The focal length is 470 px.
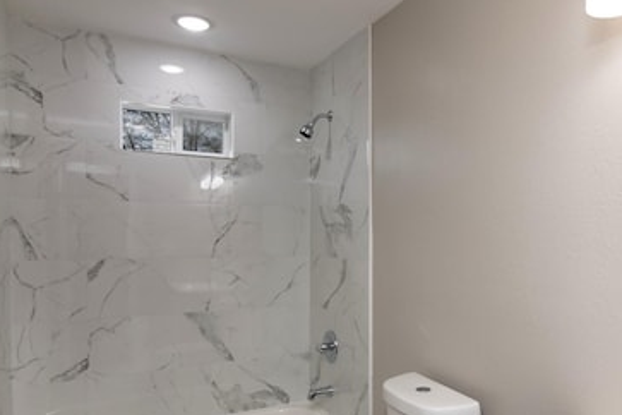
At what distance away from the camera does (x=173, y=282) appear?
2.90 meters

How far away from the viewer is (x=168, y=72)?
2.96m

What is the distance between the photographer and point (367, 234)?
243 centimetres

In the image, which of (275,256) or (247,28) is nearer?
(247,28)

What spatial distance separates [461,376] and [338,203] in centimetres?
134

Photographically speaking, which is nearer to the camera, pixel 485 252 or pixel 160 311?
pixel 485 252

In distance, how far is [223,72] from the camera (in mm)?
3055

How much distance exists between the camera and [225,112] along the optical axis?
3048 millimetres

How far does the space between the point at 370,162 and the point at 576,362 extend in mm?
1450

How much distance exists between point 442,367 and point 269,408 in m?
1.54

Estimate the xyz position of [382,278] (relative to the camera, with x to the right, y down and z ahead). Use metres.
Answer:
(0.37, 0.36, 2.29)

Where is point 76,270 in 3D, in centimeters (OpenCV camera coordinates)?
(-119, 35, 276)

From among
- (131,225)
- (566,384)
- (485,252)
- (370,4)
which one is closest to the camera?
(566,384)

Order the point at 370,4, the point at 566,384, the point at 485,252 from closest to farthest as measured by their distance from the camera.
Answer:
the point at 566,384, the point at 485,252, the point at 370,4

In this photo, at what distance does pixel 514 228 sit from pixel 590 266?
1.01 ft

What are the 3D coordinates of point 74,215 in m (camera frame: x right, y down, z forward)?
(-1.20, 0.06, 2.78)

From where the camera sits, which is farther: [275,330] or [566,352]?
[275,330]

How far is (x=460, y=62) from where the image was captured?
70.2 inches

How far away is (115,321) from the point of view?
2.79 m

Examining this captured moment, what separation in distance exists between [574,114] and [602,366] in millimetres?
733

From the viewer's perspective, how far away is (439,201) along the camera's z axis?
1.89 metres

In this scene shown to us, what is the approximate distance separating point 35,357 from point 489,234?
2362 mm

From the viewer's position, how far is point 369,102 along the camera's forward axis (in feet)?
8.05
